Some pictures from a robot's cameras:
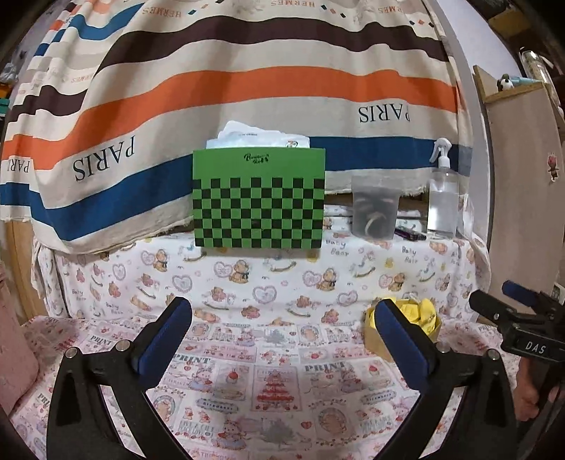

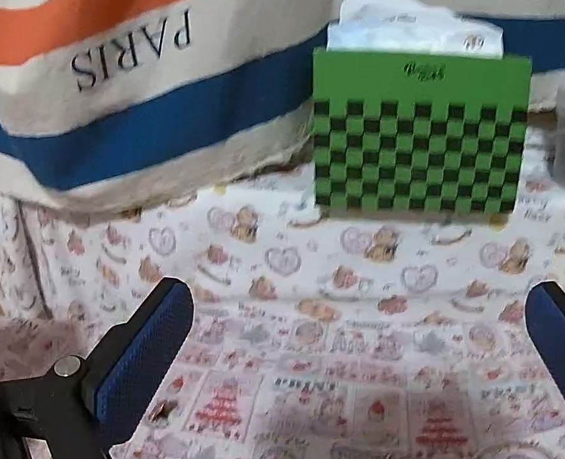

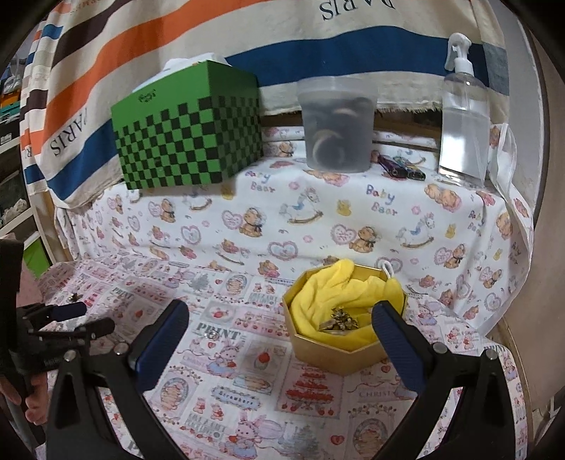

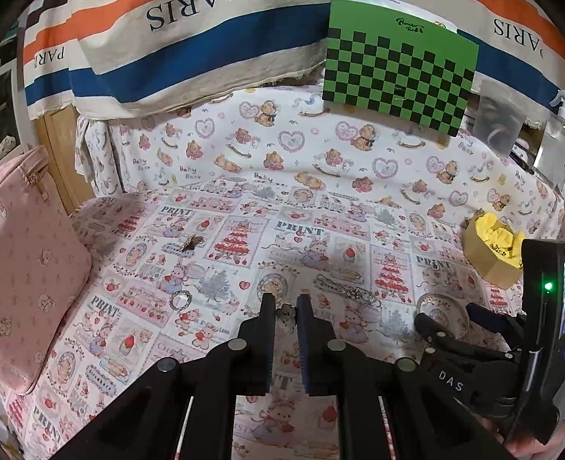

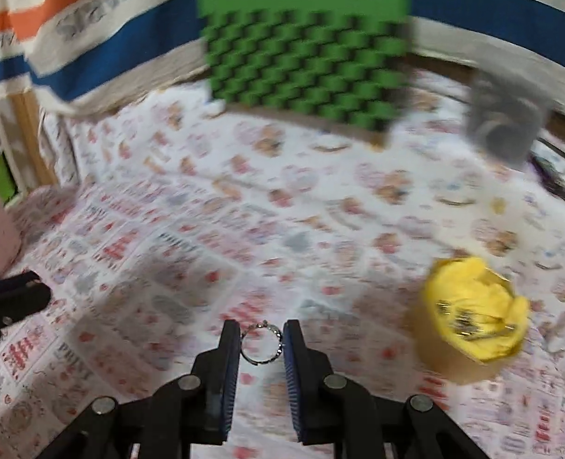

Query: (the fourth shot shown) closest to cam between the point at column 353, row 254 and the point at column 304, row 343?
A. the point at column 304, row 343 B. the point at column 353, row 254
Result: A
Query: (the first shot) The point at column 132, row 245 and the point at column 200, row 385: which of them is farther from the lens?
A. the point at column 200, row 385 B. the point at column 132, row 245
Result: B
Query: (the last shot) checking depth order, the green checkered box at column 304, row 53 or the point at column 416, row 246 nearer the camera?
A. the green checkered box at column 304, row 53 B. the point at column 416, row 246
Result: A
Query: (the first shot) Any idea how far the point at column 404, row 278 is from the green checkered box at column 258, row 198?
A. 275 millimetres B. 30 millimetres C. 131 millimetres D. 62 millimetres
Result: A
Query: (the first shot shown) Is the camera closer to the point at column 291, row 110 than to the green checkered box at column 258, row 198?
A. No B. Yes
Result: A
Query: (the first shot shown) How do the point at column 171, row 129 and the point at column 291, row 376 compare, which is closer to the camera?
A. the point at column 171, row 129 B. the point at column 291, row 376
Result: B
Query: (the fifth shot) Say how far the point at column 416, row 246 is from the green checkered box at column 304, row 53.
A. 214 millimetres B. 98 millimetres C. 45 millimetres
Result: A
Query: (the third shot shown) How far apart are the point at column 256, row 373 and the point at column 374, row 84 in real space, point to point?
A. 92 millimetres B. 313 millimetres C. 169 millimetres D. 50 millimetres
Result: B
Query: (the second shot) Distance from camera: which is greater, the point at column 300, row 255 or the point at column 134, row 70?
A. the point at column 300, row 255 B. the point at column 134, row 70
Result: A
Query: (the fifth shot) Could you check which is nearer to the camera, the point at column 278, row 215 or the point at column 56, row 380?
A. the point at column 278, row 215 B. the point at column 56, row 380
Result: B
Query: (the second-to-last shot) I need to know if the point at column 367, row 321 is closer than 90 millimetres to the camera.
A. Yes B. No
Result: B
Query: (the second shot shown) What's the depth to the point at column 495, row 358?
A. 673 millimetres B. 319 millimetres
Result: B
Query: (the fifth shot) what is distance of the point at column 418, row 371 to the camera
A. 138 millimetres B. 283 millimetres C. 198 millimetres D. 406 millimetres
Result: C
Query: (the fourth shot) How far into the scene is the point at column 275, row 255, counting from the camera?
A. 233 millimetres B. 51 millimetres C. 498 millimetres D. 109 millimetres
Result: A
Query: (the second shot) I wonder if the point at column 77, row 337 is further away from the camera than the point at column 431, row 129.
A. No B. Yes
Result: B
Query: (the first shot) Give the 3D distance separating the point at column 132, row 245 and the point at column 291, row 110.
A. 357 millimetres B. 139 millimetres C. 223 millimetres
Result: A
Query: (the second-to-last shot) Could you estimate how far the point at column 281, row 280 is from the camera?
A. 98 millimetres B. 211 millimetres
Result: B
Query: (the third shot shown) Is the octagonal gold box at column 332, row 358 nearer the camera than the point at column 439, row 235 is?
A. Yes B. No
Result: A
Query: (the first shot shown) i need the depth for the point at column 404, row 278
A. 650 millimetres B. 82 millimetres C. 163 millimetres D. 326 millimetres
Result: D
